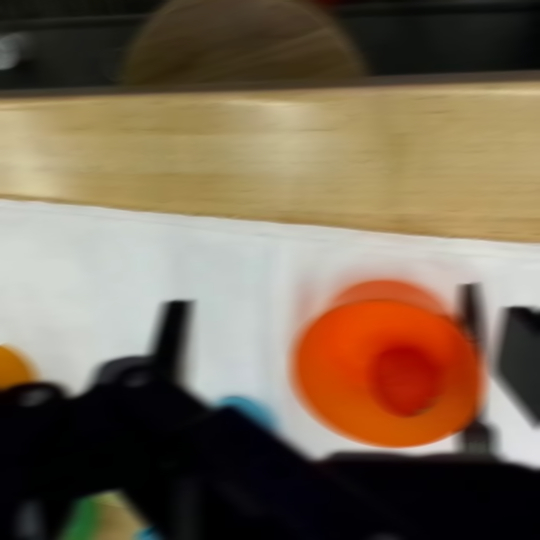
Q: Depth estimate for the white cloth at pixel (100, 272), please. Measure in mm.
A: 448
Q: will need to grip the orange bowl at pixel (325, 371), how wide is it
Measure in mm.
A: 118
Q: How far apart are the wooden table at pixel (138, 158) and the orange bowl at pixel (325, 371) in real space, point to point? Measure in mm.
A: 202
